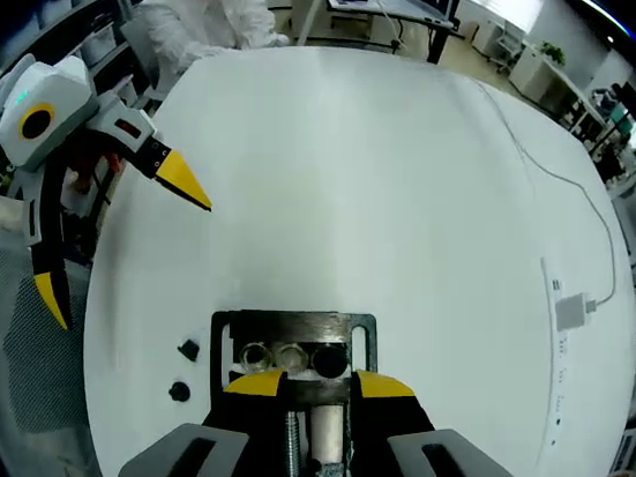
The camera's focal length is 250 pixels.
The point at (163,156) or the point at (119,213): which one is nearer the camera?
point at (163,156)
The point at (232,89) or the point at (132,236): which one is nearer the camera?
point at (132,236)
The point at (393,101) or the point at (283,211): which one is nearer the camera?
point at (283,211)
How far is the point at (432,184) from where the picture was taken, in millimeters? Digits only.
257
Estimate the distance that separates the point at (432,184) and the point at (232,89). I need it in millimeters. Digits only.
324
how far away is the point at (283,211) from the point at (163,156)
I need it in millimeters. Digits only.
125
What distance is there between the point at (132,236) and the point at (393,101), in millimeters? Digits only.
394
